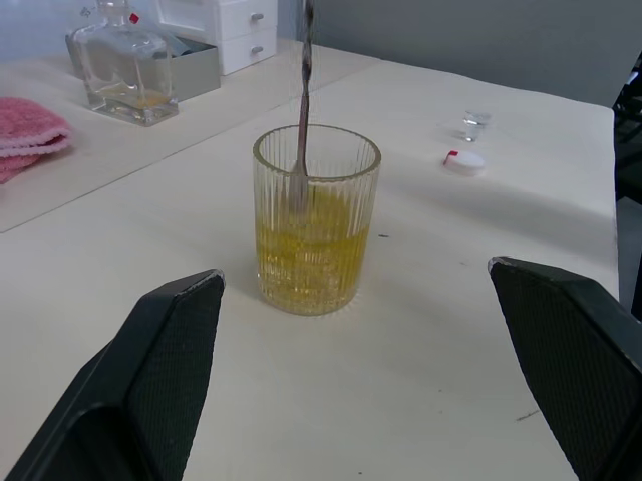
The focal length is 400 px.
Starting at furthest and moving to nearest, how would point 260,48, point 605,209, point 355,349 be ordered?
point 260,48 > point 605,209 > point 355,349

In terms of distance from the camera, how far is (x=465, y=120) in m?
0.46

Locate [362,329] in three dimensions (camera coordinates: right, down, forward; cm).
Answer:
(2.5, 5.4, 23.6)

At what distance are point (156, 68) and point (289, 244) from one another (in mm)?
310

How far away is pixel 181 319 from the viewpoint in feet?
0.24

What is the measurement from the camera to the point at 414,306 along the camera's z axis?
25.3cm

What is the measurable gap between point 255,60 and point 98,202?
1.354 ft

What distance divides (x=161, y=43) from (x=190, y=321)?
428mm

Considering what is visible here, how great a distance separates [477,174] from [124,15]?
0.39 meters

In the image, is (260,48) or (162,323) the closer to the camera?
(162,323)

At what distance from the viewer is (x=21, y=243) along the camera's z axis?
0.900 feet

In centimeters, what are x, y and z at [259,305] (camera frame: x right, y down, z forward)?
(-3.7, 4.2, 24.6)

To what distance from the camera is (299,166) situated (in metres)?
0.23

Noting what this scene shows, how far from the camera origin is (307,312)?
238mm

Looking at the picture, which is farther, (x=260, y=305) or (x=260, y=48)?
(x=260, y=48)

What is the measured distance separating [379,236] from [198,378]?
0.24m

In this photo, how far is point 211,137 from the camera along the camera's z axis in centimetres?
43.0

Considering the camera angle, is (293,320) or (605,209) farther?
(605,209)

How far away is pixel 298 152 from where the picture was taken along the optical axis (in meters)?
0.23

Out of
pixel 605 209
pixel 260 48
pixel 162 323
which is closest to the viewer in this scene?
pixel 162 323

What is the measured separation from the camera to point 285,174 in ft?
0.63

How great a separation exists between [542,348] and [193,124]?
0.44 m

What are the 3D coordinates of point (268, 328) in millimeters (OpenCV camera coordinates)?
(-30, 53, 232)
